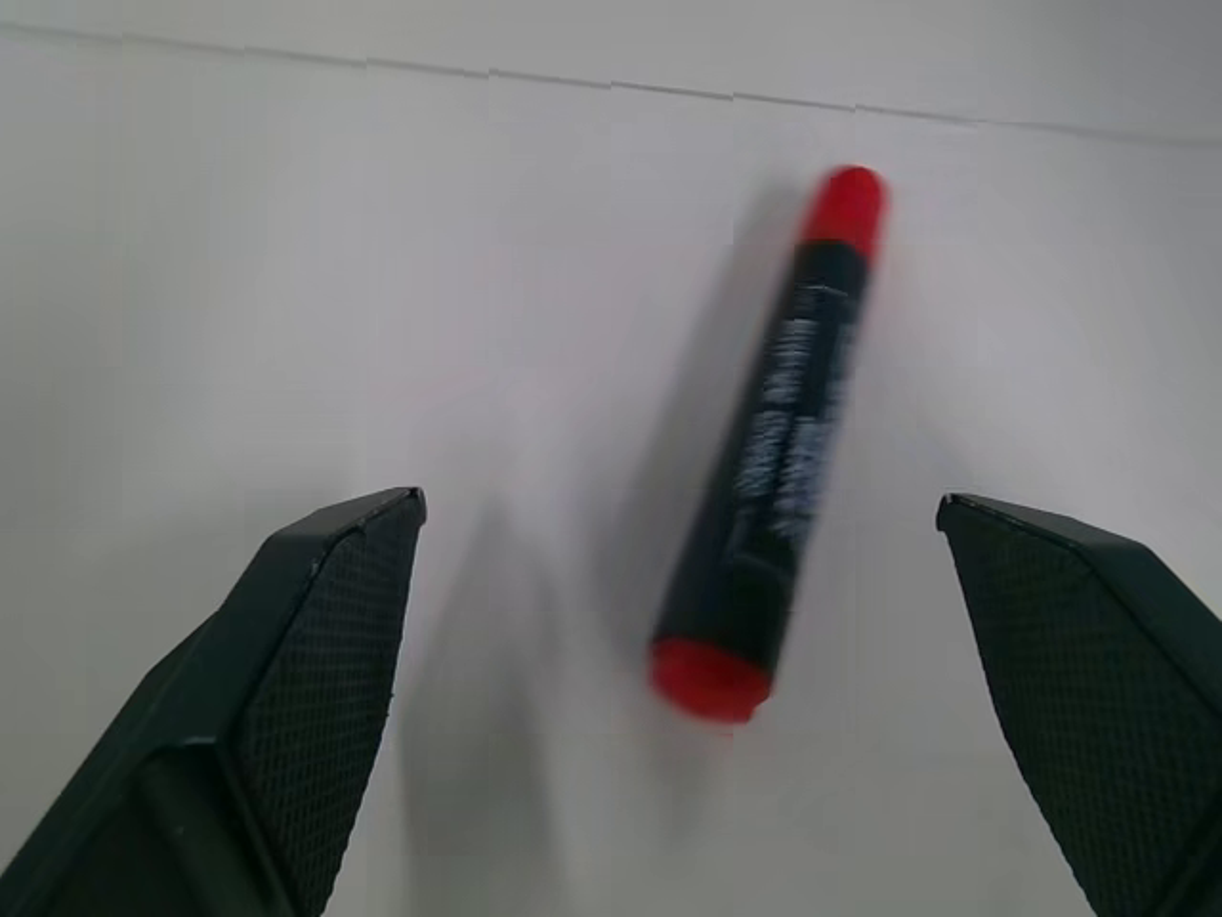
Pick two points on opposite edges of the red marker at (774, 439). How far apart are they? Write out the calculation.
Physical size ≈ 1.8 cm
Edge pixels: (732, 429), (830, 454)
Apparent size = sqrt((830 - 732)^2 + (454 - 429)^2) = 101 px
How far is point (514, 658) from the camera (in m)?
0.124
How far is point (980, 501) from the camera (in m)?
0.094
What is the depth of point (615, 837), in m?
0.112
